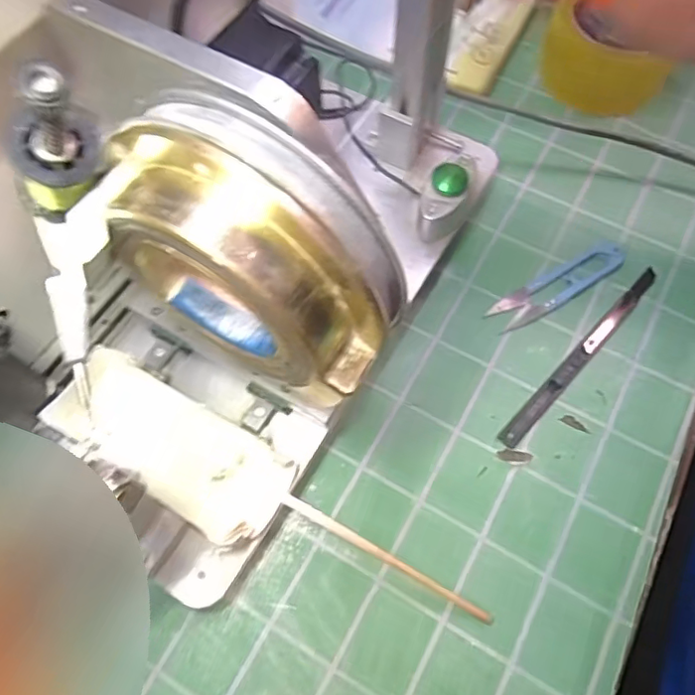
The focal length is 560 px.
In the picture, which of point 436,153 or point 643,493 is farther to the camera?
point 436,153

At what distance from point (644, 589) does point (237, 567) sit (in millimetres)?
217

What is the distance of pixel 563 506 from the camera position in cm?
31.6

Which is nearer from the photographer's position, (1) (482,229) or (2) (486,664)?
(2) (486,664)

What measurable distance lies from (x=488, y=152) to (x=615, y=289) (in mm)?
129

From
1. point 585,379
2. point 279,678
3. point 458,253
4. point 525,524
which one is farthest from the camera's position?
point 458,253

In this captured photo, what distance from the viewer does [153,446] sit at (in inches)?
11.21

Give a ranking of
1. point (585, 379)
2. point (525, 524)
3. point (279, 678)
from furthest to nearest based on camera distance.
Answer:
point (585, 379) > point (525, 524) > point (279, 678)

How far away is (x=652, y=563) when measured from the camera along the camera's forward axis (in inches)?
11.95

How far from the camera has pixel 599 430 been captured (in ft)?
1.09

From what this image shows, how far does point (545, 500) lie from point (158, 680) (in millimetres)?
227

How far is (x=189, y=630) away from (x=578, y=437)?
0.24 metres

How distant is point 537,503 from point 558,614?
57mm

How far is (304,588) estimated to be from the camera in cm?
30.1

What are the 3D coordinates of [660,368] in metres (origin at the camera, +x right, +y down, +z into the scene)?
(0.197, 0.013, 0.350)

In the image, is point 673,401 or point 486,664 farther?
point 673,401

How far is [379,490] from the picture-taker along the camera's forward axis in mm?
322

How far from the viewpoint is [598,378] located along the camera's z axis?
1.138ft

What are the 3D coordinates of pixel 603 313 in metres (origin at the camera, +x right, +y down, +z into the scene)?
(0.167, -0.022, 0.365)

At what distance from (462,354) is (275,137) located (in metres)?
0.23

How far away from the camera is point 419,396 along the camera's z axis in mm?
344

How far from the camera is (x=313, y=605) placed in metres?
0.30

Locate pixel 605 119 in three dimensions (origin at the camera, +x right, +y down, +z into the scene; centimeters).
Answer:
(19.6, -17.3, 42.4)
